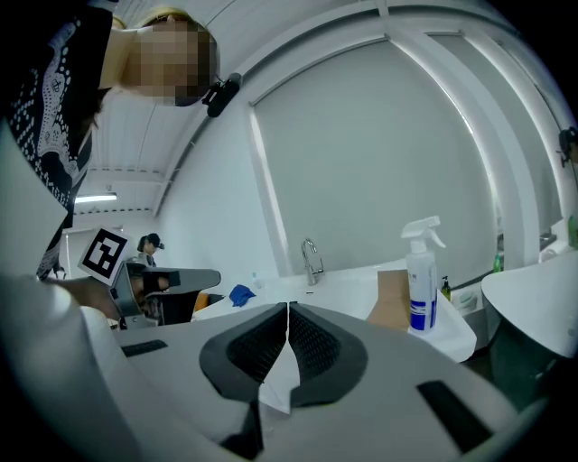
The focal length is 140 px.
What is the distance between the camera and the spot at (277,150)?
A. 217.1 centimetres
B. 102.8 centimetres
C. 48.7 centimetres
D. 458.3 centimetres
=> B
How far into the scene is the spot at (258,206), counting from the camera?
A. 171.9 centimetres
B. 52.8 centimetres
C. 95.3 centimetres
=> C
Looking at this photo, would you say the spot at (340,155) is nearer to the camera than the spot at (199,226)?
A. No
B. Yes
=> B
